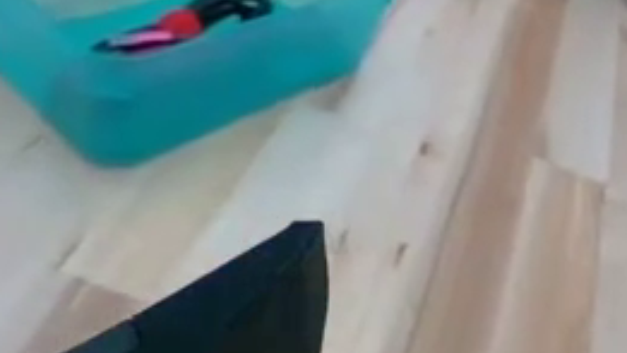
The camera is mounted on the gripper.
(1) For this image, determine the depth of the point at (22, 15). [cm] A rough figure will do.
Solution: 34 cm
(2) Calculate the distance from the point at (448, 231) to the point at (387, 80). [cm] A rough figure will do.
Solution: 12 cm
(3) Find the real distance, not the image one, between the point at (260, 330) and the point at (22, 15). [cm] A rough figure will do.
Solution: 29 cm
(4) i need the depth for the point at (390, 277)
[cm] A rough figure will do.
Solution: 35 cm
(5) How far does the point at (387, 80) lie from the point of view of this shot? [cm] A rough figure will do.
Solution: 45 cm
(6) The point at (448, 231) or the point at (260, 330), which one's closer?
Solution: the point at (260, 330)
(7) Can you tell how far the point at (481, 15) is from the camera? [cm] A rough figure will do.
Solution: 53 cm
